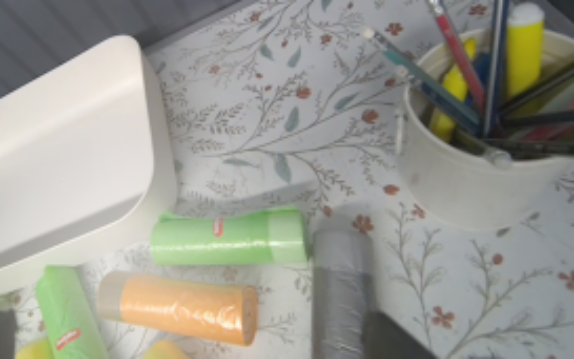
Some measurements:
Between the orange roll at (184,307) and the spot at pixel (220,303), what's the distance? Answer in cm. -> 3.3 cm
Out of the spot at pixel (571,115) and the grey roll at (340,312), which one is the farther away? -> the grey roll at (340,312)
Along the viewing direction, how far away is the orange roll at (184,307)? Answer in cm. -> 29.9 cm
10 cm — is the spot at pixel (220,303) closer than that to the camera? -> no
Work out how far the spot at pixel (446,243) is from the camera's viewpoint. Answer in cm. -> 33.2 cm
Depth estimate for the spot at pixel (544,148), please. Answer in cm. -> 22.8 cm
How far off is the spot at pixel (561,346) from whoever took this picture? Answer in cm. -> 30.0 cm
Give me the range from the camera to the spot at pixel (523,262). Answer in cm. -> 32.1 cm
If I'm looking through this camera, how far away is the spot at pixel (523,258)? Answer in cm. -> 32.2 cm
